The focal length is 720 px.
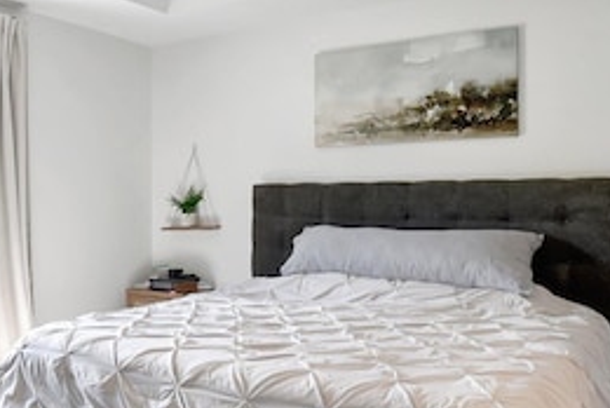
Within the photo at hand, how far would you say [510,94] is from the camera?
3.99 meters

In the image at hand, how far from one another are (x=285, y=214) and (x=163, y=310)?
1.50 meters

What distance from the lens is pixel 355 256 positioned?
3803 mm

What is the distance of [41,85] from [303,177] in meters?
1.73

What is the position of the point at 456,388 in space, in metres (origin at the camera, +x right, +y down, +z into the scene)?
(0.38, 0.49, 1.98)

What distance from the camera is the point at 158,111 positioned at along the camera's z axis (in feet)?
16.8

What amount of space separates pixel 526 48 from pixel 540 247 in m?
1.04

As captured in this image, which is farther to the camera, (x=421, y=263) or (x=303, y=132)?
(x=303, y=132)

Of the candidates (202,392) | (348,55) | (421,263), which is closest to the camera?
(202,392)

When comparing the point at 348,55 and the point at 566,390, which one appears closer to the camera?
the point at 566,390

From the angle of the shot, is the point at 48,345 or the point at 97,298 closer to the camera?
the point at 48,345

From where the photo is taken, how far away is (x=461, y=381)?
205cm

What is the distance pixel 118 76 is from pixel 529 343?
130 inches

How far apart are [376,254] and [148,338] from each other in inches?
61.7

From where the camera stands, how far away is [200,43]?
194 inches

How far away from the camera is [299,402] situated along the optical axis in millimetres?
2011

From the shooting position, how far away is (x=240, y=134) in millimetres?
4769

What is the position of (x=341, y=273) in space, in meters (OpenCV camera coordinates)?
(0.17, 0.36, 3.80)

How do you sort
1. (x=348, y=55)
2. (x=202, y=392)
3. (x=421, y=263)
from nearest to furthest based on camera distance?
(x=202, y=392) → (x=421, y=263) → (x=348, y=55)

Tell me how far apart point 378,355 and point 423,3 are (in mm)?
2464

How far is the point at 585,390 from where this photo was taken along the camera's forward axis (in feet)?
8.02

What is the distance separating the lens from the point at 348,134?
4.40 metres

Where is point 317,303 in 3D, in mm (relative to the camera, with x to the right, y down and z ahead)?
(41, 476, 3465)
